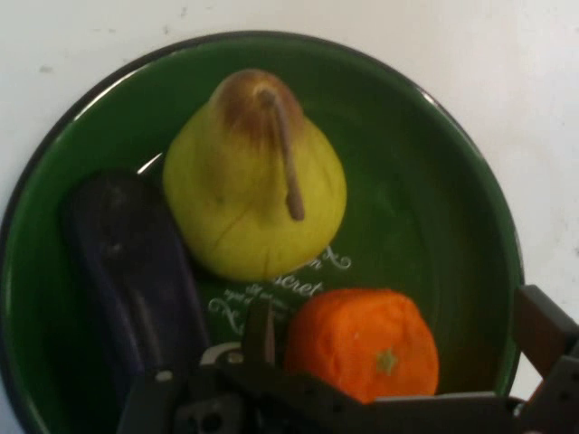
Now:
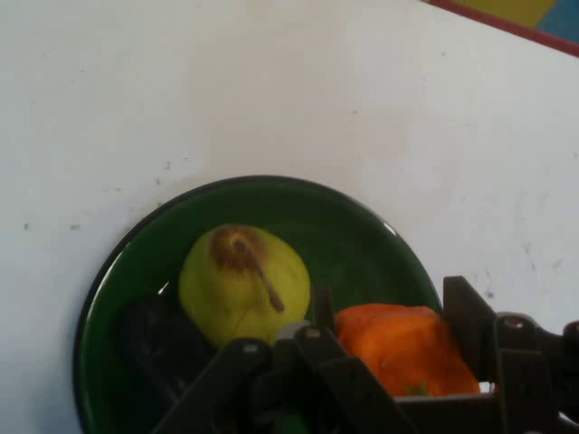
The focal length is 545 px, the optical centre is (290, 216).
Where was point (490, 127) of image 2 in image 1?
out of view
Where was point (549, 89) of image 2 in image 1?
out of view
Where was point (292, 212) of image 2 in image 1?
[334, 97]
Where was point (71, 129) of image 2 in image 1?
out of view
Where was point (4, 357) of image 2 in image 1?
out of view
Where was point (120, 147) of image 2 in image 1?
out of view
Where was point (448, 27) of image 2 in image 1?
out of view
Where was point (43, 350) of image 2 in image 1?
out of view
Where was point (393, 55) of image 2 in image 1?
out of view
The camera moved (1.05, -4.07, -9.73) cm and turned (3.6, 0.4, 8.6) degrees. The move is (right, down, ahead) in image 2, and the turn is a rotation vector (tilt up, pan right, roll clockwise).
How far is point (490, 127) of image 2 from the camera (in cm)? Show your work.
In image 1: out of view, so can't triangulate
Estimated depth ≈ 43.4 cm
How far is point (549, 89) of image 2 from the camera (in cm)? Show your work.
In image 1: out of view, so can't triangulate
Estimated depth ≈ 45.3 cm
